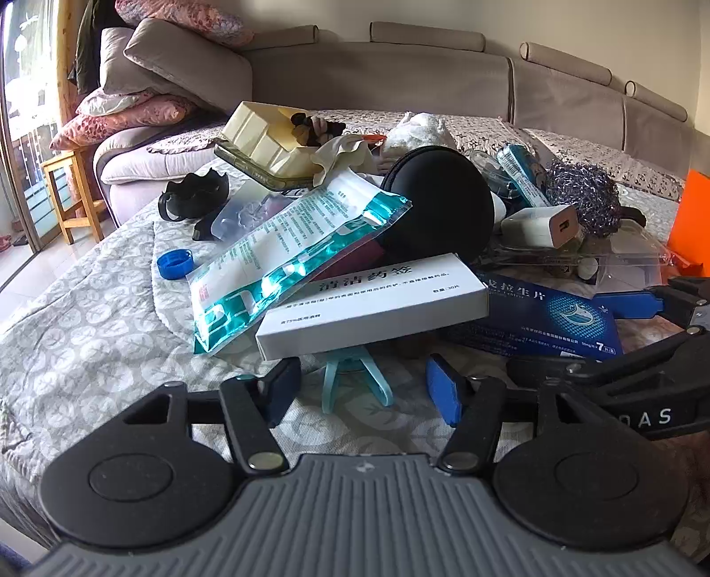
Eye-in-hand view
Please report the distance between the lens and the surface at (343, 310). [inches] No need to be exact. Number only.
6
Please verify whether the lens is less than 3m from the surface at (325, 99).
yes
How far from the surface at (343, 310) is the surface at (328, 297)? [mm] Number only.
15
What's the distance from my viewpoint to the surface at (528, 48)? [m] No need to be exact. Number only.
1.20
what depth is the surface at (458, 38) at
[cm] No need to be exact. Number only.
122
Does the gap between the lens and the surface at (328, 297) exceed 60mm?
yes
